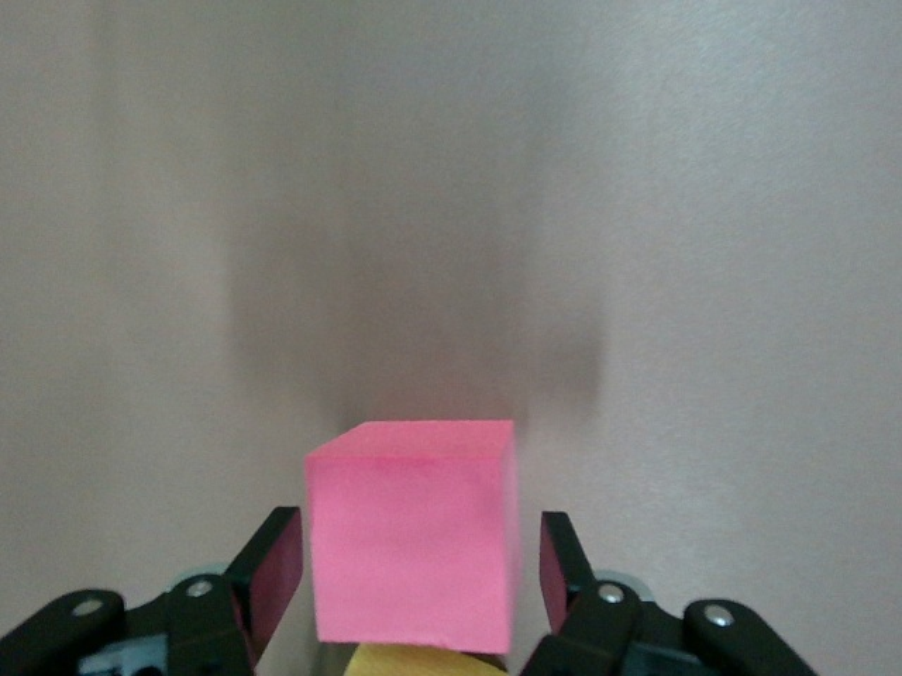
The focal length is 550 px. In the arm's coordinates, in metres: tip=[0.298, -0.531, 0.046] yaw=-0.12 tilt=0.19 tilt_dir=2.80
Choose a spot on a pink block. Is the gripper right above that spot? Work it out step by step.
Pink block: pixel (412, 510)
Going straight down, the gripper lands at: (421, 550)
Error right in the image ≈ -0.002 m
Error up in the image ≈ 0.013 m
Image right, in the arm's axes = (cos(yaw), sin(yaw)) = (cos(-0.12), sin(-0.12)) = (0.993, -0.120)
Image up, in the arm's axes = (-sin(yaw), cos(yaw)) = (0.120, 0.993)
Move = error right × image right + error up × image up = -0.002 × (0.993, -0.120) + 0.013 × (0.120, 0.993) = (0.000, 0.013) m
Goal = tip + move = (0.298, -0.531) + (0.000, 0.013) = (0.298, -0.518) m
Length of the move = √(0.000² + 0.013²) = 0.013 m
Lined up (within 0.02 m)? 0.013 < 0.02, so yes
